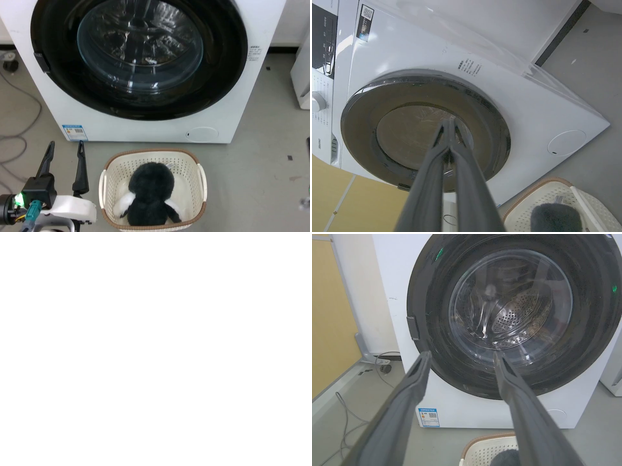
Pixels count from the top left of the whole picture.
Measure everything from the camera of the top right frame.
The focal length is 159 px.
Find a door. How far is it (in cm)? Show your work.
Position in the image: (363, 128)
Edges: (343, 138), (504, 120)
Apparent size = sqrt((504 - 343)^2 + (138 - 120)^2) = 162 px
Actual size: about 45.0 cm
Depth = focal length * actual size / apparent size = 159 * 45.0 / 162 = 44.2 cm
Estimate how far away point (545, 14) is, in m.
0.70
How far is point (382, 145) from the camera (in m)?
0.53
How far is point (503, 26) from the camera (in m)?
0.73
